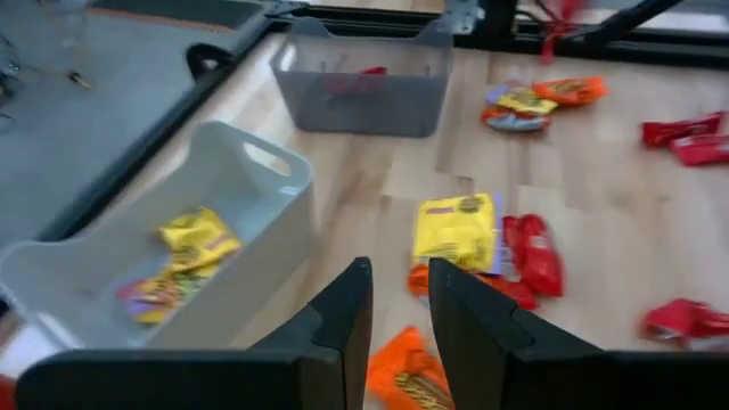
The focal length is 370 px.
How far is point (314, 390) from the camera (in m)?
0.040
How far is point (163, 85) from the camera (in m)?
2.199
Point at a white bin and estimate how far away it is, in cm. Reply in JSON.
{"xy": [64, 277], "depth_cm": 28.3}
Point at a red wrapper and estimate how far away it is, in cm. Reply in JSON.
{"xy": [658, 131], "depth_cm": 39.6}
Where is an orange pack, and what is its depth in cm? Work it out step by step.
Location: (573, 91)
Opposite edges: (537, 95), (606, 89)
Apparent size = √((606 - 537)² + (95 - 89)²) = 69 px
True size ≈ 8.0 cm
Distance = focal length · true size / apparent size = 370 · 8.0 / 69 = 42.9 cm
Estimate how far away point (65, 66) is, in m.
2.404
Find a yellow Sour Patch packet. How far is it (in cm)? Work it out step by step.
Location: (457, 229)
Opposite edges: (415, 226), (498, 234)
Apparent size = √((498 - 415)² + (234 - 226)²) = 83 px
True size ≈ 7.1 cm
Distance = focal length · true size / apparent size = 370 · 7.1 / 83 = 31.7 cm
